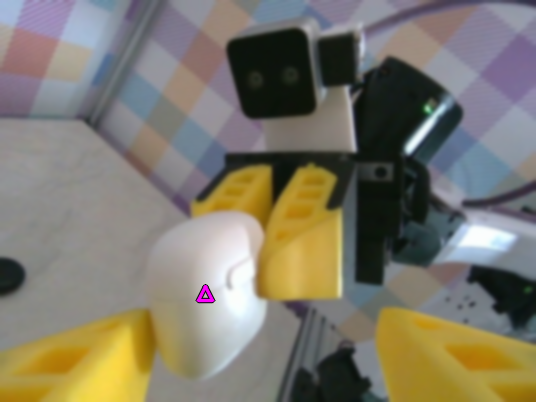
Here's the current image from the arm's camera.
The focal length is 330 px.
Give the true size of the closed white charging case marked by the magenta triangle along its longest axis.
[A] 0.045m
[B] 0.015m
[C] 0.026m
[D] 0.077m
[A] 0.045m
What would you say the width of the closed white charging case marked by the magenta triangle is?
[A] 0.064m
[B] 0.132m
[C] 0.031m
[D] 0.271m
[C] 0.031m
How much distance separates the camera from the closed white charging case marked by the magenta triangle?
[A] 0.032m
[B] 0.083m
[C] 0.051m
[B] 0.083m
